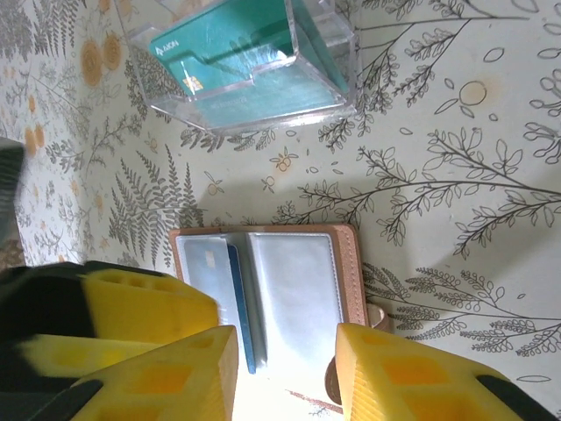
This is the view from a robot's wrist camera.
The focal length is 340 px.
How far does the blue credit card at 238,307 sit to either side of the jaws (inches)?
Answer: 1.1 inches to the left
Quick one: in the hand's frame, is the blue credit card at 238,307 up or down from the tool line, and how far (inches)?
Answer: 2.8 inches down
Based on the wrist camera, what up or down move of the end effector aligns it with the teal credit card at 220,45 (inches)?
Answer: 2.9 inches up
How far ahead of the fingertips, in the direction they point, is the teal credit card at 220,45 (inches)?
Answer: 3.9 inches
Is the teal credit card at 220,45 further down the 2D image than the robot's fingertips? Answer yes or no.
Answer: No
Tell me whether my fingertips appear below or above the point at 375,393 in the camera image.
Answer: Above
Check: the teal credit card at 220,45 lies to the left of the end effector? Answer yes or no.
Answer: Yes
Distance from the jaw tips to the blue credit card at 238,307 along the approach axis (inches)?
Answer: 3.8 inches
